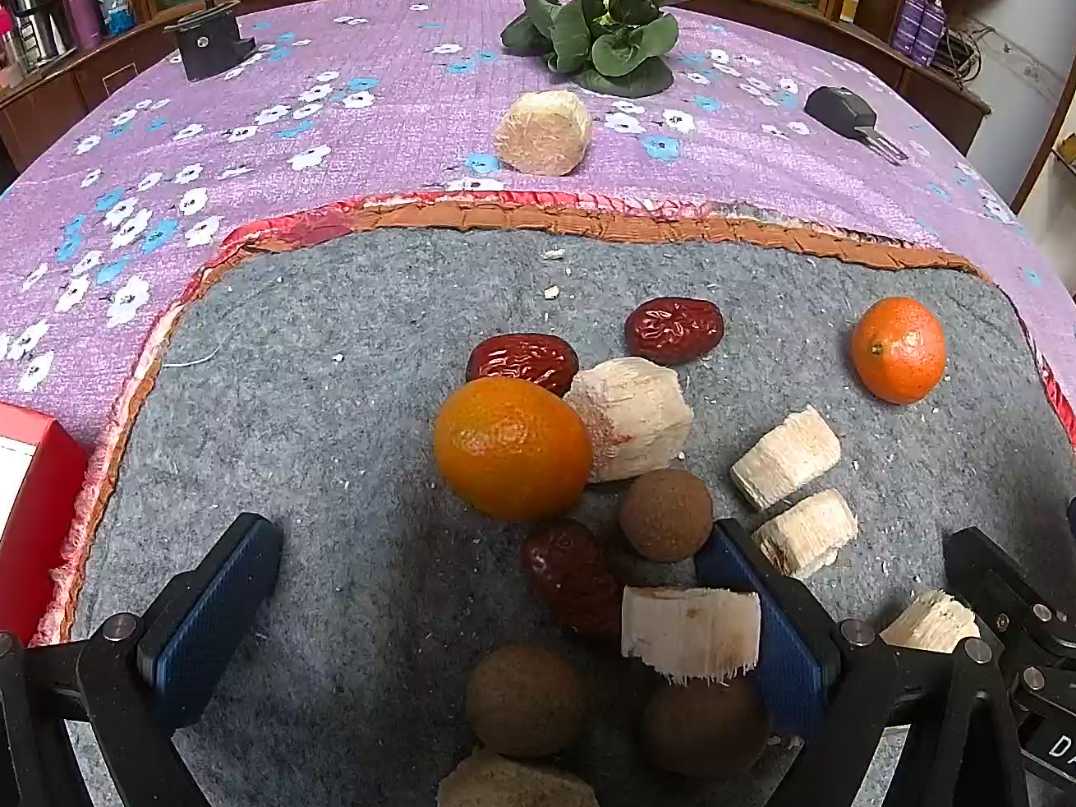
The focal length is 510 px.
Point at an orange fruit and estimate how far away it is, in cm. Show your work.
Position in the image: (514, 454)
Endpoints: (434, 449), (590, 449)
Span in pixels = 590 - 434 = 156 px
Physical span: about 3.1 cm
Distance from the camera = focal length * physical span / span in pixels = 510 * 3.1 / 156 = 10.1 cm
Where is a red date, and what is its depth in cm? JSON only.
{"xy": [669, 331], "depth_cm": 13.1}
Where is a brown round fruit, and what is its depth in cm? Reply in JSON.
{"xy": [669, 505], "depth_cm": 9.7}
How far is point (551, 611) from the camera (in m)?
0.095
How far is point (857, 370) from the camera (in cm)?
13.3
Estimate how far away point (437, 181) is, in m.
0.199
